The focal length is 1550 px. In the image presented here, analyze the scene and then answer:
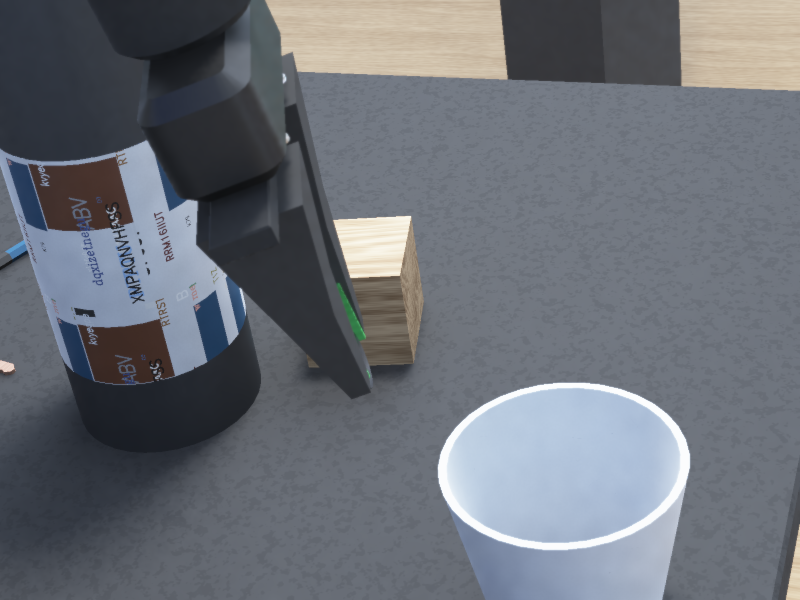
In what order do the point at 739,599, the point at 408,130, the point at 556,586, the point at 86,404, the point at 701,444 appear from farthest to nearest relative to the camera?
1. the point at 408,130
2. the point at 86,404
3. the point at 701,444
4. the point at 739,599
5. the point at 556,586

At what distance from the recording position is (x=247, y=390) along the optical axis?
2.381 ft

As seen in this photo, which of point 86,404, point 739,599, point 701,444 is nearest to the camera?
point 739,599

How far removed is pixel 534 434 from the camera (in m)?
0.60

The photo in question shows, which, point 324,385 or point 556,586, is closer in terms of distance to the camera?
point 556,586

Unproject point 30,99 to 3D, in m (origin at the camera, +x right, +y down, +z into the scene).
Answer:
(-0.145, -0.079, 0.610)

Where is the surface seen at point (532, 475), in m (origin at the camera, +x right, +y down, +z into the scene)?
(0.052, 0.068, 0.603)

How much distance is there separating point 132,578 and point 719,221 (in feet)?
1.17

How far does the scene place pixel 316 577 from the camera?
2.075 ft

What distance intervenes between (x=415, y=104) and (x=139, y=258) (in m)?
0.34

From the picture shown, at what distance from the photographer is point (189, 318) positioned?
2.231 ft

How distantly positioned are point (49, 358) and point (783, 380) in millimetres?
361

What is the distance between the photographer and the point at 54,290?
2.208 ft

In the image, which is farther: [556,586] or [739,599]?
[739,599]

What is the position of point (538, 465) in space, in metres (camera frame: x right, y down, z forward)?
(0.054, 0.064, 0.602)

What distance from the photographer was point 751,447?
66.2cm

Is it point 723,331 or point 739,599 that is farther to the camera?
point 723,331

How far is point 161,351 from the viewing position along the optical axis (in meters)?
0.68

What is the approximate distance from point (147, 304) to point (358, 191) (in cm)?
23.9

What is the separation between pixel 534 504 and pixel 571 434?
0.03 m

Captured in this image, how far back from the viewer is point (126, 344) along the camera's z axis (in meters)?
0.68

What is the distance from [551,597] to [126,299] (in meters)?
0.23

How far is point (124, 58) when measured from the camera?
1.997ft
